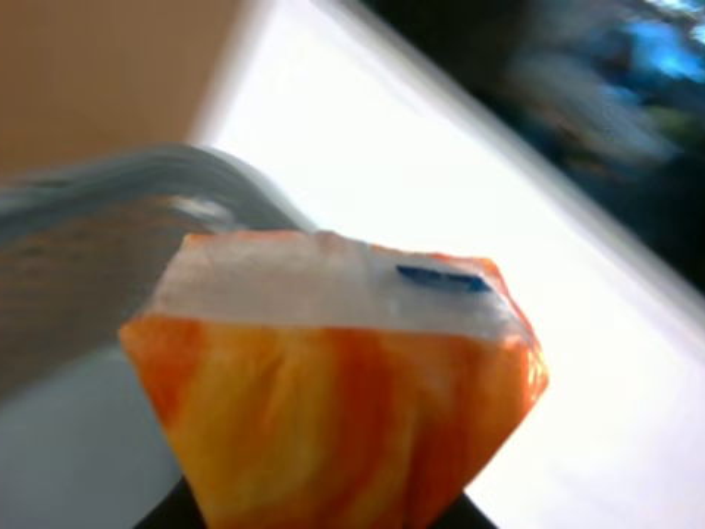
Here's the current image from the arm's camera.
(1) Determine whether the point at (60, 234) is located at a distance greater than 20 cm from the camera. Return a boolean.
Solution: true
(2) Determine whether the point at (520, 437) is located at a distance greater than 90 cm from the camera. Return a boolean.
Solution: false
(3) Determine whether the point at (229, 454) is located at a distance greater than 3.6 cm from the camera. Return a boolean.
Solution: true
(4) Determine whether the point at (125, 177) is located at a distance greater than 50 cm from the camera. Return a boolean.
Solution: false
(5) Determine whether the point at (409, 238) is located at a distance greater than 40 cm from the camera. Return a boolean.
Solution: true
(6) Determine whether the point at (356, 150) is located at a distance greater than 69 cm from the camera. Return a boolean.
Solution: false
